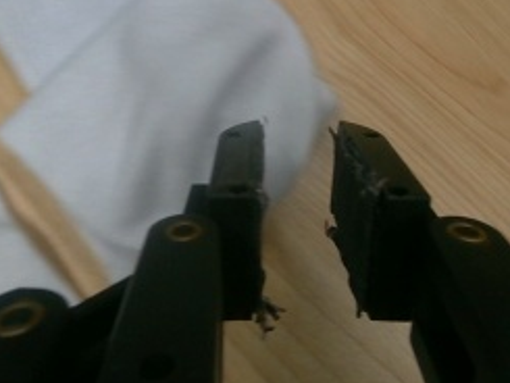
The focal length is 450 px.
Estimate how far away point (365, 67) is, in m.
0.161
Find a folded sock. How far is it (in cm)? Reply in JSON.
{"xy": [157, 100], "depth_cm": 13.1}
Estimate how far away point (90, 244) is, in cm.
13.0
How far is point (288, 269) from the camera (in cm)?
13.6
